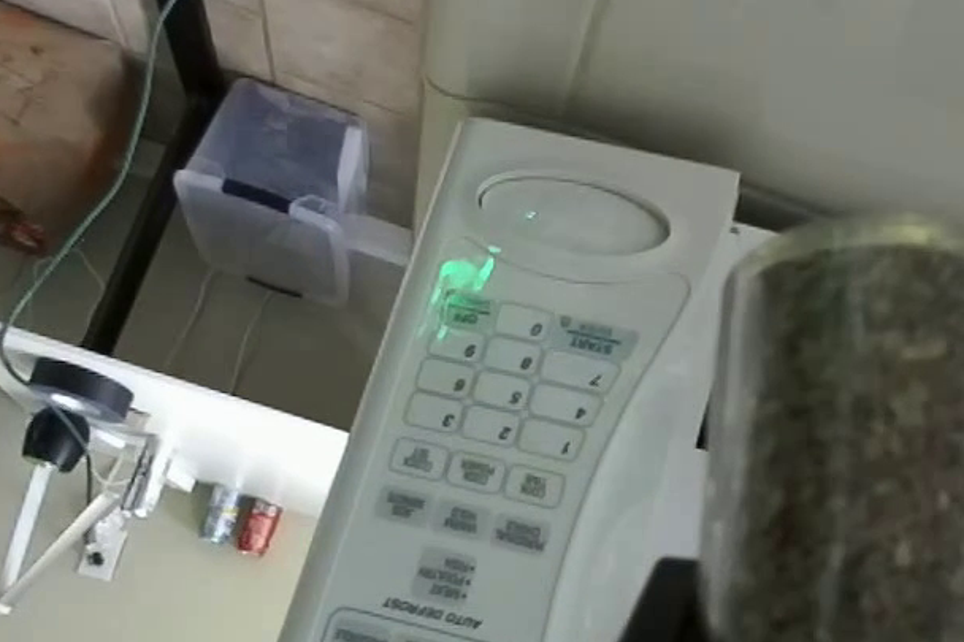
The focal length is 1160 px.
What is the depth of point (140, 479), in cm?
237.6
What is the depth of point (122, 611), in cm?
258.5
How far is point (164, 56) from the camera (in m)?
2.411
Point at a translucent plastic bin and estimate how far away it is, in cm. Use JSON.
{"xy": [268, 186], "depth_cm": 235.8}
